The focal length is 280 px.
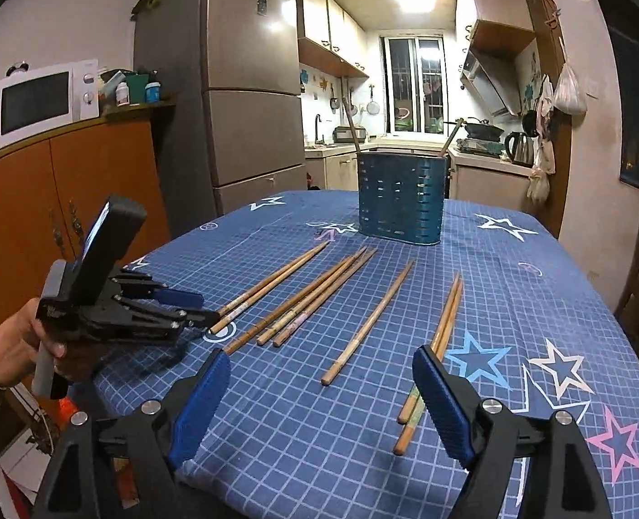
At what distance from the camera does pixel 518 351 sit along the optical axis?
195 millimetres

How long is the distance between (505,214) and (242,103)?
0.926 meters

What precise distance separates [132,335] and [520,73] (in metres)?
2.432

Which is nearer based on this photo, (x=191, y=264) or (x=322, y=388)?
(x=322, y=388)

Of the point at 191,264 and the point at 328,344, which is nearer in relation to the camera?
the point at 328,344

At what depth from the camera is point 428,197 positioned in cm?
39.2

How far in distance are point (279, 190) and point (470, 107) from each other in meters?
2.793

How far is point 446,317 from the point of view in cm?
24.8

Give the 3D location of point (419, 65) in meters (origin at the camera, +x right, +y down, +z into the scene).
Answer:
(1.229, -2.418, 2.689)

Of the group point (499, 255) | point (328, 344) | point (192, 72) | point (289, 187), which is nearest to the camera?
point (328, 344)

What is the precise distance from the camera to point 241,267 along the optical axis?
391mm

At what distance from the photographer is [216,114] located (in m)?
0.801

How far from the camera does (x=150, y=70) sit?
33.36 inches

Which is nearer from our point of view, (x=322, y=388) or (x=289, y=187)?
(x=322, y=388)

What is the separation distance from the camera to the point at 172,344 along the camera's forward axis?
193 mm

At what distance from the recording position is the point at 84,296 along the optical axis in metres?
0.151

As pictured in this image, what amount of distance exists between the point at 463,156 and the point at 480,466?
67.35 inches

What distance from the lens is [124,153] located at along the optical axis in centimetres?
74.5

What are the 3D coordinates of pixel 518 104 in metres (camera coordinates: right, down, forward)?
(1.468, -1.179, 1.443)

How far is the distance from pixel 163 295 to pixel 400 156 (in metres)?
0.366

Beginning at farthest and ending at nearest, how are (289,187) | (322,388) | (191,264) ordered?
(289,187), (191,264), (322,388)

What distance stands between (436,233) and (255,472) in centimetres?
40.6

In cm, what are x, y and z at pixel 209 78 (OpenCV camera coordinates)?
(-35.9, -60.2, 72.9)
